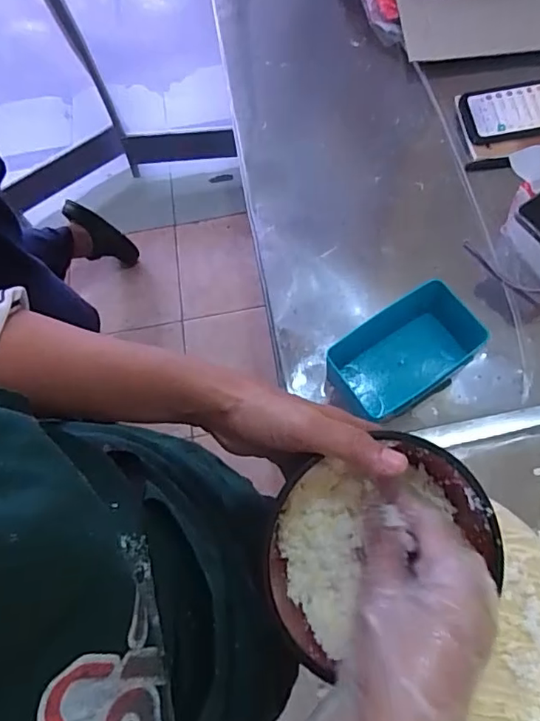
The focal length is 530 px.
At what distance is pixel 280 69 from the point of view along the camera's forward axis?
72.1 cm

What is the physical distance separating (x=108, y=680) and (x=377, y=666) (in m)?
0.12

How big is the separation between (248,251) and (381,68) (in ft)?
2.52

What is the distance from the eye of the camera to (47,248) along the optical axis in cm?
120.9

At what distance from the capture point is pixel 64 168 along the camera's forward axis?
1.59 meters

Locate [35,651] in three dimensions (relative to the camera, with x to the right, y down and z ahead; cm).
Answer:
(-8.3, 10.0, 21.0)

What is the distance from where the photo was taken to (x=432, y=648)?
27.0 centimetres

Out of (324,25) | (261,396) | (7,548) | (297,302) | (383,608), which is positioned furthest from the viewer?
(324,25)

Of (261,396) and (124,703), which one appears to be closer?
(124,703)

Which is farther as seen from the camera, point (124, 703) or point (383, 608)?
point (383, 608)

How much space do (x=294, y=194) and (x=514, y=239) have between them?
27.5 cm

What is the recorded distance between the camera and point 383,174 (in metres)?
0.66

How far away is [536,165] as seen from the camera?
554 millimetres

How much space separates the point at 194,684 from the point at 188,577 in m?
0.06

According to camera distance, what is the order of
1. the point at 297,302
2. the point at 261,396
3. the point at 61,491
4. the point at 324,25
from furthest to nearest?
the point at 324,25 → the point at 297,302 → the point at 261,396 → the point at 61,491

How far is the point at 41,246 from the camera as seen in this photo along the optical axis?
120.3 centimetres

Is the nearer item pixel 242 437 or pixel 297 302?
pixel 242 437

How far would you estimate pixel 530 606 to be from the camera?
16.38 inches

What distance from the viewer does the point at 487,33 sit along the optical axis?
0.78 m

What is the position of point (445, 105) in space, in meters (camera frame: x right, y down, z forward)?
(0.244, -0.358, 0.690)

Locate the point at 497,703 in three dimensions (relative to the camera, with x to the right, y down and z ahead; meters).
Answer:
(0.160, 0.232, 0.404)

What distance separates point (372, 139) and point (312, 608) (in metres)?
0.56

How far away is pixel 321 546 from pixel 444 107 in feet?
1.99
